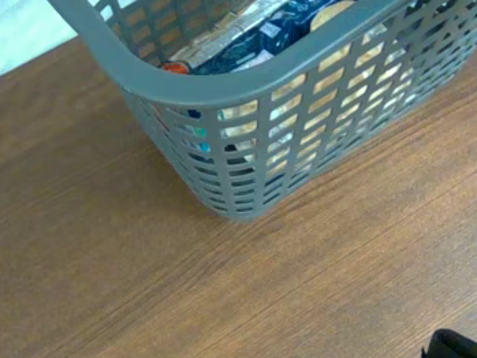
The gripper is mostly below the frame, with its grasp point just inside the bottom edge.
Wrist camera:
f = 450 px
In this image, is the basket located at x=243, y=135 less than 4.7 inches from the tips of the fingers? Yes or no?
No
